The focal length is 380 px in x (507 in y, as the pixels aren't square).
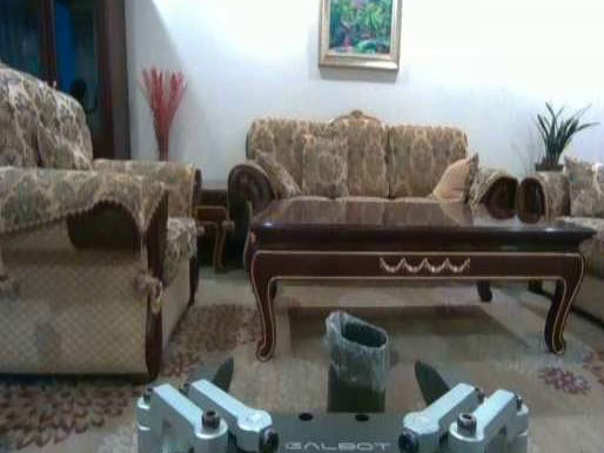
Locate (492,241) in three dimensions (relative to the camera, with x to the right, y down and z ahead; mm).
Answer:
(918, 53, 1811)

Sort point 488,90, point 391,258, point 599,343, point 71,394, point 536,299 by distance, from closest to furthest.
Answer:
point 71,394
point 391,258
point 599,343
point 536,299
point 488,90

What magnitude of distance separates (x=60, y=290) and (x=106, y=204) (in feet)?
1.315

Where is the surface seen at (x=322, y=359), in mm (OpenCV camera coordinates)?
(99, 483, 1823)

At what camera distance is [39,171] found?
140.3 cm

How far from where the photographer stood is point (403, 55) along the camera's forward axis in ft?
12.122

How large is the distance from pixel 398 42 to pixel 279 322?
98.46 inches

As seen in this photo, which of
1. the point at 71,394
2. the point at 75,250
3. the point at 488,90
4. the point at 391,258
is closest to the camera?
the point at 75,250

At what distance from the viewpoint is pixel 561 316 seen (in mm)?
1872

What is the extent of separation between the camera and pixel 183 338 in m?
1.972

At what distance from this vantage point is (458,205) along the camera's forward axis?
2544 mm

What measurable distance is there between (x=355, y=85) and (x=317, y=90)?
36.8 centimetres

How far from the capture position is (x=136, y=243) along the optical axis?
1.412 m

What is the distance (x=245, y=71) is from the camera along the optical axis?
3.611 metres

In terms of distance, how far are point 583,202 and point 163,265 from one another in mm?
2630

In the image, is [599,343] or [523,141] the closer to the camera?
[599,343]

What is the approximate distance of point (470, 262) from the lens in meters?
1.820

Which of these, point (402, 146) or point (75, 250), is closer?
point (75, 250)

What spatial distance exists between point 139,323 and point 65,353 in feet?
0.993

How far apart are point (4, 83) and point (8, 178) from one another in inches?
17.94

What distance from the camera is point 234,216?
2.879 meters

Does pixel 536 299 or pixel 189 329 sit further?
pixel 536 299

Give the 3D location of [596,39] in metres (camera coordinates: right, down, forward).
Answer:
(2.926, -1.394, 3.767)
